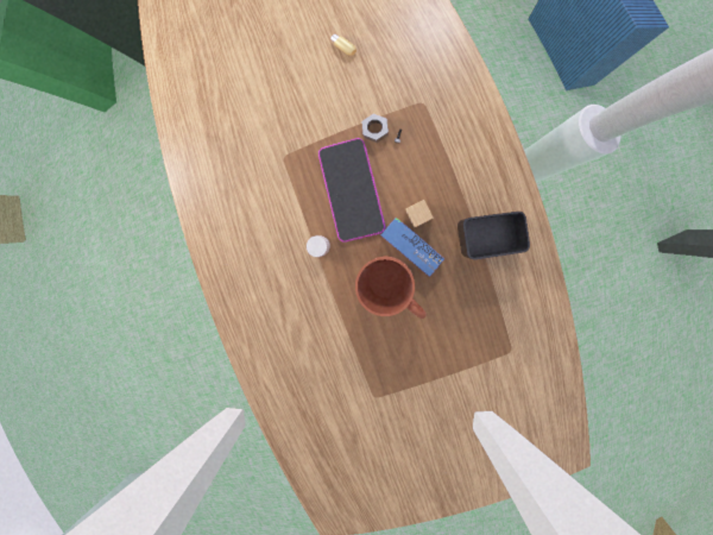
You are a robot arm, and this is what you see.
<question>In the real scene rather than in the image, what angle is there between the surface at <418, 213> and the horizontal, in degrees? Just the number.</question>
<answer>0</answer>
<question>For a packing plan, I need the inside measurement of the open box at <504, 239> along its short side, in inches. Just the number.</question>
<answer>2.2</answer>
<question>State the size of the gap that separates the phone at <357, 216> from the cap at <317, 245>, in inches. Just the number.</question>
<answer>0.7</answer>
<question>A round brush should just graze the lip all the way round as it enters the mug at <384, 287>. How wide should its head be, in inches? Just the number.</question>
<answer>2.9</answer>
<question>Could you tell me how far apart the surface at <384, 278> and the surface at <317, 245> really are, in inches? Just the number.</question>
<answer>4.6</answer>
